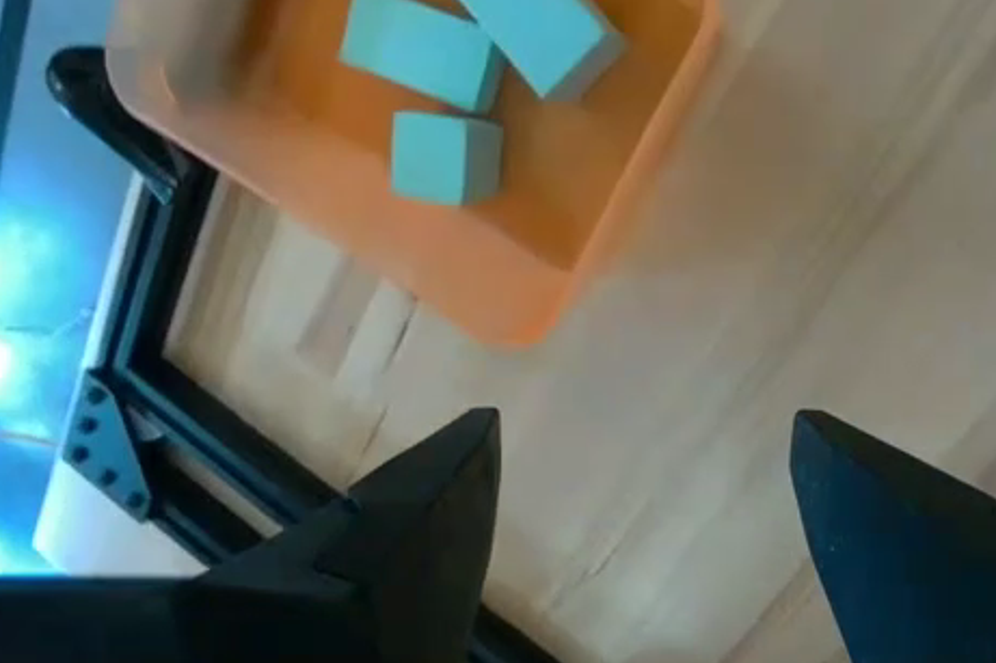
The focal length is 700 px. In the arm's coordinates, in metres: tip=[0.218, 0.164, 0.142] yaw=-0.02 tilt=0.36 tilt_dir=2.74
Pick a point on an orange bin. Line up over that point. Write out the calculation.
Orange bin: pixel (526, 264)
Spot straight below the gripper: (768, 288)
Offset right in the image ≈ -0.092 m
Offset up in the image ≈ 0.006 m
Image right, in the arm's axes = (cos(yaw), sin(yaw)) = (cos(-0.02), sin(-0.02)) = (1.000, -0.020)
Image up, in the arm's axes = (-sin(yaw), cos(yaw)) = (0.020, 1.000)
Move = offset right * image right + offset up * image up = -0.092 * (1.000, -0.020) + 0.006 * (0.020, 1.000) = (-0.092, 0.008) m
Goal = tip + move = (0.218, 0.164) + (-0.092, 0.008) = (0.126, 0.172) m
Distance to move = sqrt((-0.092)^2 + 0.008^2) = 0.092 m
Already lined up (within 0.02 m)? 0.092 >= 0.02, so no
